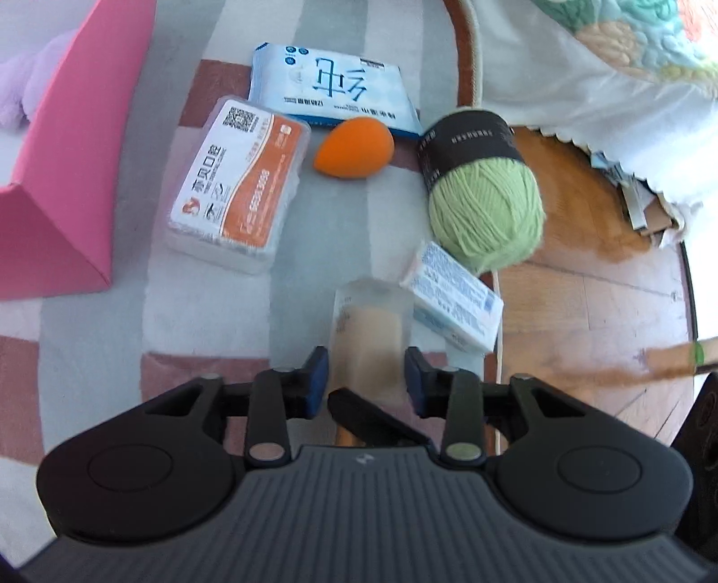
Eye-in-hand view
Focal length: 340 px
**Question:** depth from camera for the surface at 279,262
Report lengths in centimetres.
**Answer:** Approximately 18 cm

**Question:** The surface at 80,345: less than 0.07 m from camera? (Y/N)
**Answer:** N

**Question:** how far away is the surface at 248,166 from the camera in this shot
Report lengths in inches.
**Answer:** Approximately 6 in

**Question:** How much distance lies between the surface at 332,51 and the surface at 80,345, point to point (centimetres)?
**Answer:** Approximately 26 cm

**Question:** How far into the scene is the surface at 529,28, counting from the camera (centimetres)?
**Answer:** Approximately 21 cm

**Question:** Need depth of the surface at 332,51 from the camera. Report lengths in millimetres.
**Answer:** Approximately 217 mm

